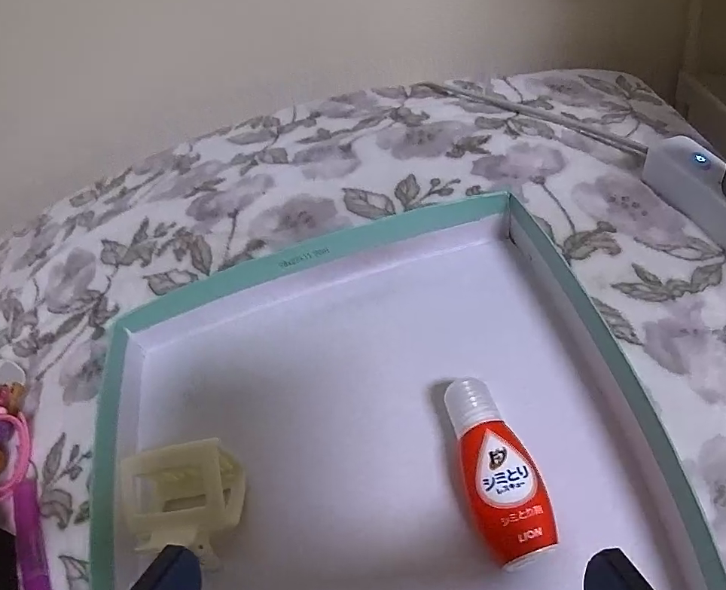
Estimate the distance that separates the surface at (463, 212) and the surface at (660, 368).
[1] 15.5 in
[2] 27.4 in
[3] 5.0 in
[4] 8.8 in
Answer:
[3]
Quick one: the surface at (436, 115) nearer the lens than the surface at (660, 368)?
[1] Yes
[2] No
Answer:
[2]
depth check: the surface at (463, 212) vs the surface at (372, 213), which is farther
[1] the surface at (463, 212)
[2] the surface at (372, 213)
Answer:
[2]
